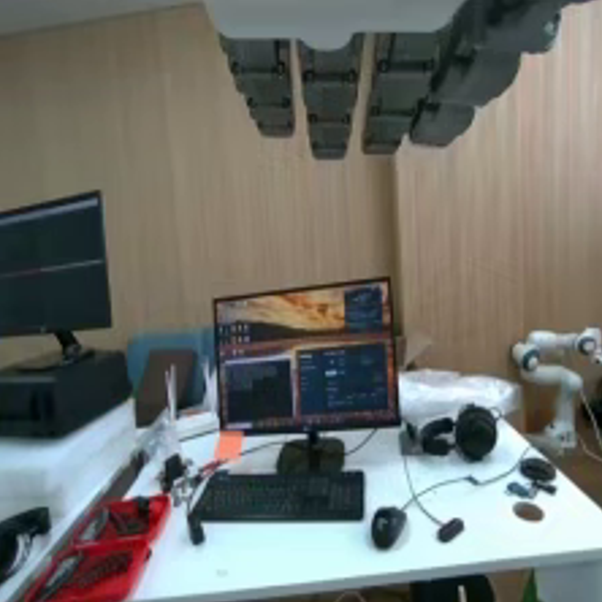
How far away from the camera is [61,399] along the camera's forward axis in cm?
104.9

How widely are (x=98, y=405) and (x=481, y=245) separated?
7.401 ft

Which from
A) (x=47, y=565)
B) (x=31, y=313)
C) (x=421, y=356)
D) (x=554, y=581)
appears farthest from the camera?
(x=421, y=356)

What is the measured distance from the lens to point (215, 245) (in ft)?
8.838

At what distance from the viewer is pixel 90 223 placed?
1115mm

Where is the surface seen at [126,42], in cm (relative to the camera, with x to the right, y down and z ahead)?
(-126.2, -141.0, 266.8)

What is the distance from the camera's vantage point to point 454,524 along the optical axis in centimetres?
78.3

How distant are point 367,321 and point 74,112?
2.717 m

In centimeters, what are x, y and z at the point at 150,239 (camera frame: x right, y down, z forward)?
(-109.6, -33.6, 271.2)

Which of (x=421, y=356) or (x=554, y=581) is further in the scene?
(x=421, y=356)

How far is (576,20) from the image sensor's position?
2.427 meters

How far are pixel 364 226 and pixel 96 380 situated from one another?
1.945 m

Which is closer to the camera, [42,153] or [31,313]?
[31,313]

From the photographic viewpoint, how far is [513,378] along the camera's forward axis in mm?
2460

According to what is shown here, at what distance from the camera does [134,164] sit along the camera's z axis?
2699mm

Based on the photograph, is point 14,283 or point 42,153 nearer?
point 14,283

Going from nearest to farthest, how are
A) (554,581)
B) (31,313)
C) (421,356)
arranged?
(554,581) < (31,313) < (421,356)

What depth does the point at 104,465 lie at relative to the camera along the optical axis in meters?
1.155

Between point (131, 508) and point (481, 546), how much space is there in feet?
2.716

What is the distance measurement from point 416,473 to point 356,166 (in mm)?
1978

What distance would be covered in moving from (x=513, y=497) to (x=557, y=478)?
13.1cm

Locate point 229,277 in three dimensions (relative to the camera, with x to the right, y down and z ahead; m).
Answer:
(-0.520, -0.126, 2.704)

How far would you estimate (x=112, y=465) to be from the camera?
3.913 ft
